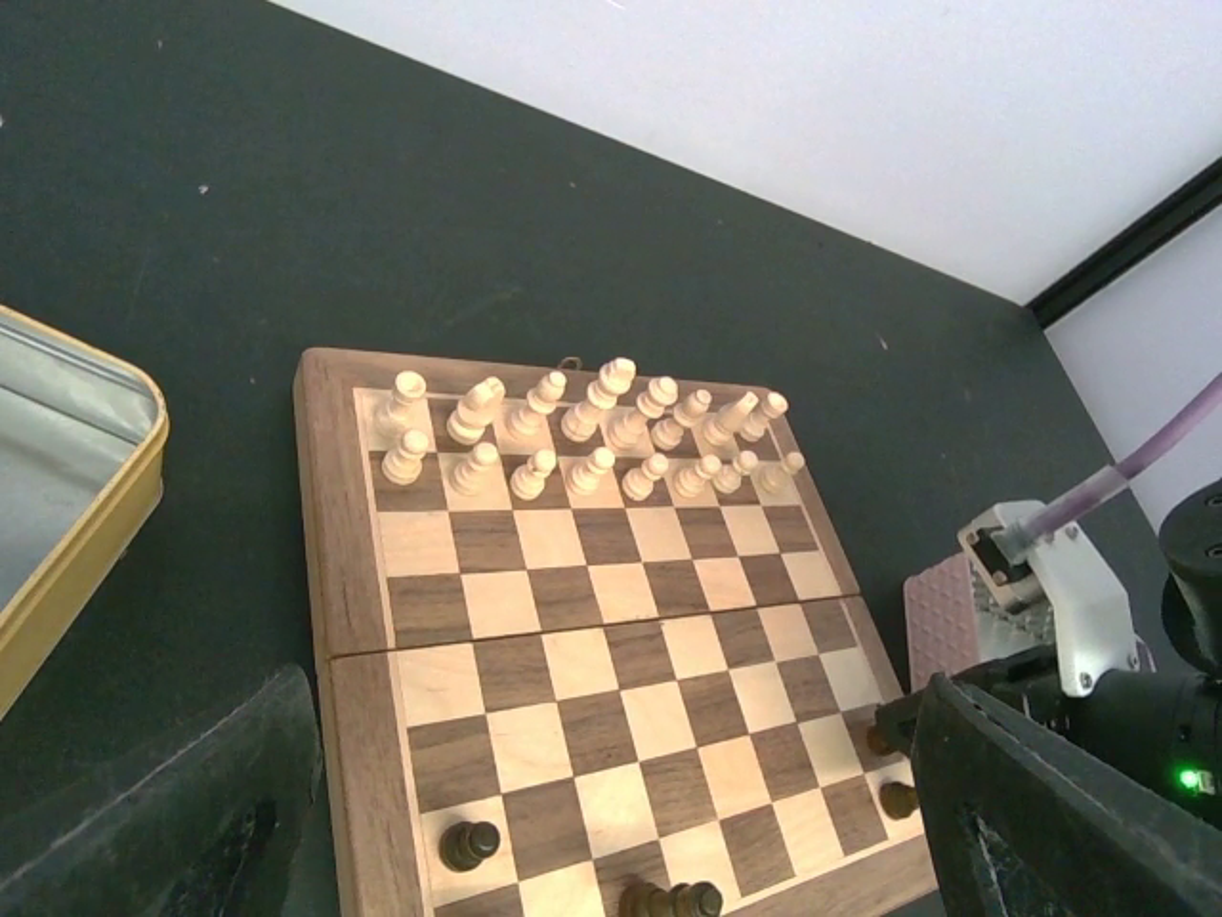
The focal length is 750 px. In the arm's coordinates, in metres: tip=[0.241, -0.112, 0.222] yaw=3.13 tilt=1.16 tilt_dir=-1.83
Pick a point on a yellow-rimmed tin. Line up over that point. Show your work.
Yellow-rimmed tin: pixel (96, 554)
Where the gripper would land: (308, 900)
Gap right in the image ≈ -0.096 m
Gap up in the image ≈ 0.092 m
Image right, in the arm's axes = (cos(yaw), sin(yaw)) = (cos(3.13), sin(3.13)) = (-1.000, 0.012)
Image up, in the arm's axes = (-sin(yaw), cos(yaw)) = (-0.012, -1.000)
Move = gap right × image right + gap up × image up = -0.096 × (-1.000, 0.012) + 0.092 × (-0.012, -1.000) = (0.095, -0.093) m
Goal = tip + move = (0.241, -0.112) + (0.095, -0.093) = (0.336, -0.205) m
Distance to move = √(0.095² + (-0.093)²) = 0.133 m
Lined up before the move (within 0.02 m)? 0.133 ≥ 0.02, so no
